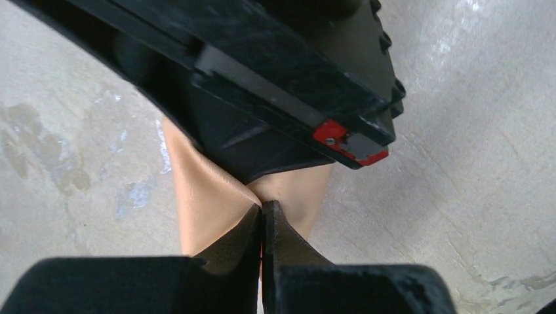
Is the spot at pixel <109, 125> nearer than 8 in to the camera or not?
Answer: Yep.
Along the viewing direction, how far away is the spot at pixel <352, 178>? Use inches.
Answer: 6.1 in.
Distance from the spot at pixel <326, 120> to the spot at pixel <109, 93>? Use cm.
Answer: 13.4 cm.
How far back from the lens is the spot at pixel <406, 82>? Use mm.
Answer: 133 mm.
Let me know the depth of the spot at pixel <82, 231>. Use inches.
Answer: 7.2 in.
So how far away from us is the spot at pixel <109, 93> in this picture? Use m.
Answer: 0.146 m.
